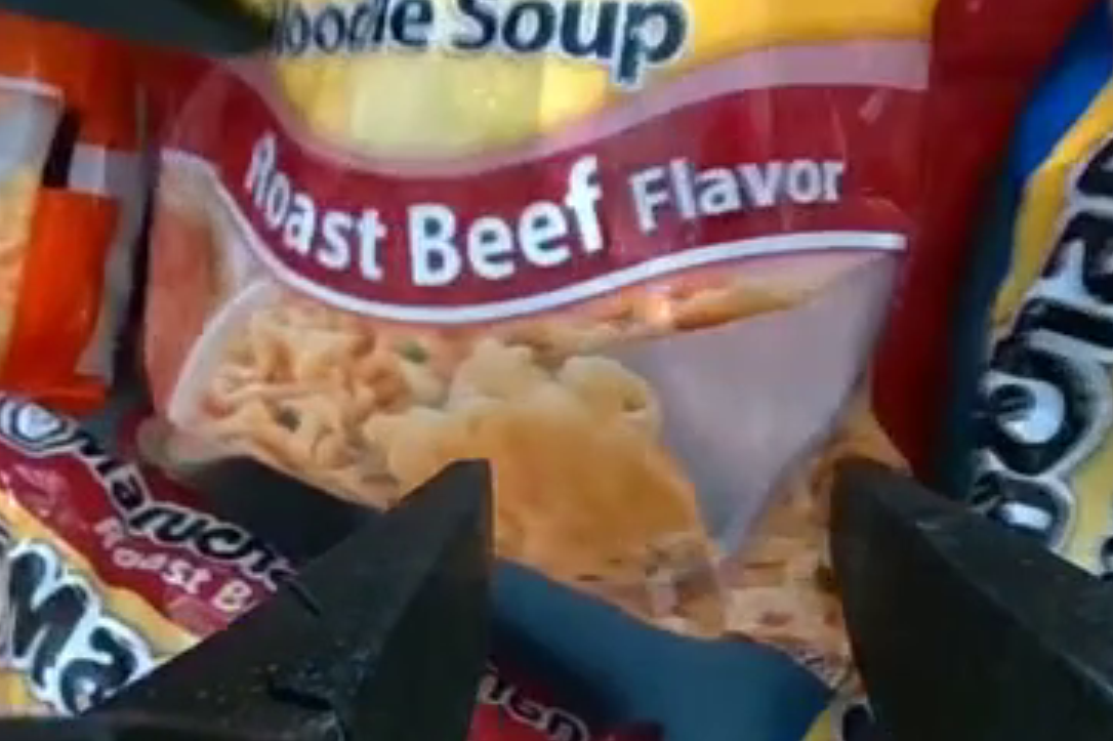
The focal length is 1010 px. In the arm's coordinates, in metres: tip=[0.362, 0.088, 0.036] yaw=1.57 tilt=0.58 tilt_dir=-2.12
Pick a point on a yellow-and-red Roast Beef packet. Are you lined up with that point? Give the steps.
Yellow-and-red Roast Beef packet: pixel (570, 321)
Going straight down, the gripper lands at: (691, 512)
Error right in the image ≈ -0.013 m
Error up in the image ≈ 0.021 m
Image right, in the arm's axes = (cos(yaw), sin(yaw)) = (cos(1.57), sin(1.57)) = (0.001, 1.000)
Image up, in the arm's axes = (-sin(yaw), cos(yaw)) = (-1.000, 0.001)
Move = error right × image right + error up × image up = -0.013 × (0.001, 1.000) + 0.021 × (-1.000, 0.001) = (-0.021, -0.013) m
New position = tip + move = (0.362, 0.088) + (-0.021, -0.013) = (0.341, 0.075) m
Length of the move = √((-0.021)² + (-0.013)²) = 0.025 m
Lined up (within 0.02 m)? 0.025 ≥ 0.02, so no
